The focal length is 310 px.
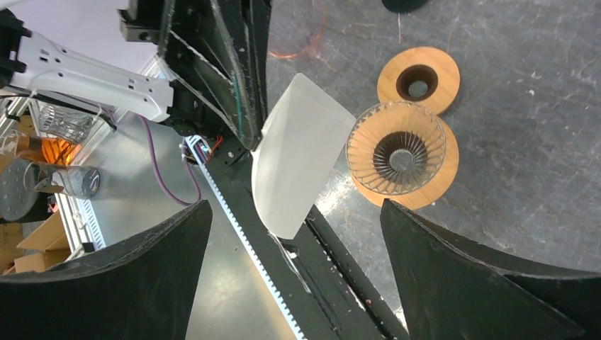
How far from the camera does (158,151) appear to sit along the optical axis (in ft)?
2.388

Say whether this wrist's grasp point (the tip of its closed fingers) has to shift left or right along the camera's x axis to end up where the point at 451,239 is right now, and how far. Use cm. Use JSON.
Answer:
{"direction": "right", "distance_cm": 5.0}

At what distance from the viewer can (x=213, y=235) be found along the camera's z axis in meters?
0.614

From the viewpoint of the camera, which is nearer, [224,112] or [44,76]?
[224,112]

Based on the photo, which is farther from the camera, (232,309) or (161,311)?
(232,309)

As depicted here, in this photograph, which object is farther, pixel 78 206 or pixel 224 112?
pixel 78 206

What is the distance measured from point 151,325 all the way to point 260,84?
0.127 meters

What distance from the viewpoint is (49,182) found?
0.772 meters

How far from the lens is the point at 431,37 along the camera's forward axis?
495 mm

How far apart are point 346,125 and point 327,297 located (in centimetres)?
40.2

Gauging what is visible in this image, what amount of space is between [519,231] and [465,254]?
0.410m

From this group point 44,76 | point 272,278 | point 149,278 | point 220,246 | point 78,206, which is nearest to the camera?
point 149,278

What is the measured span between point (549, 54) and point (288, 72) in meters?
0.416

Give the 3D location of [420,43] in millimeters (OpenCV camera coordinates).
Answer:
(200, -210, 501)

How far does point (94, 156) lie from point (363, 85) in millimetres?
751

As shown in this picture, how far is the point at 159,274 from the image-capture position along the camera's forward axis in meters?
0.094

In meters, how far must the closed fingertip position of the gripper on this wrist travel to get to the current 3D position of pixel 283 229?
0.074

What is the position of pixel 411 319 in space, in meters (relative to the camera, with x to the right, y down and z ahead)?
(0.041, 0.055, 0.112)

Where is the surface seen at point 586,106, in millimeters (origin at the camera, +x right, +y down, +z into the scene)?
(374, -84, 395)

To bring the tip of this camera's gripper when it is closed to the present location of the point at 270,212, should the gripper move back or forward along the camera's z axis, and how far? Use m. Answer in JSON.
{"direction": "forward", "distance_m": 0.051}

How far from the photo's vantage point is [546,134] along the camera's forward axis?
0.408 meters

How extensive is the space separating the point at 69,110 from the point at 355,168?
81.1 centimetres

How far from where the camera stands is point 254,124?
0.562 feet

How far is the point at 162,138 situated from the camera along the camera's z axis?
28.68 inches

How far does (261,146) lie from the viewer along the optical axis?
0.582ft

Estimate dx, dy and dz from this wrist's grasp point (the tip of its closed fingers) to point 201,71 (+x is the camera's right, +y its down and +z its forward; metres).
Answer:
(-0.059, -0.080, 0.041)

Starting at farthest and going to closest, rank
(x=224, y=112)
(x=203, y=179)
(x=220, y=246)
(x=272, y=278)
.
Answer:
1. (x=203, y=179)
2. (x=220, y=246)
3. (x=272, y=278)
4. (x=224, y=112)
